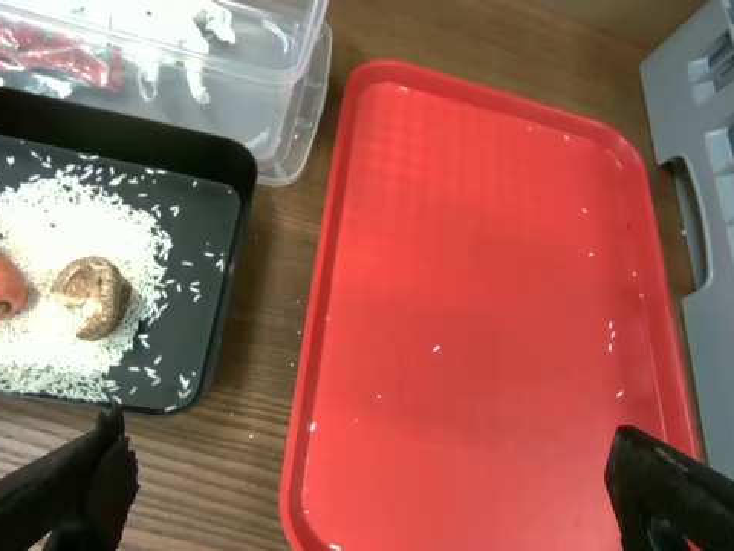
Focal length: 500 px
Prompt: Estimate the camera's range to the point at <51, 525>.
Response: 7.3 cm or so.

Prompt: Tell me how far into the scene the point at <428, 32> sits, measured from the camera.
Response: 49.4 cm from the camera.

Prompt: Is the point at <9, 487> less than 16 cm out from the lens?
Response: Yep.

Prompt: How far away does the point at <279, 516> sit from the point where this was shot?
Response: 28.9 cm.

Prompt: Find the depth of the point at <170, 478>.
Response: About 28.3 cm.

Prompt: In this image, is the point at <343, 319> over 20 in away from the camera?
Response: Nope.

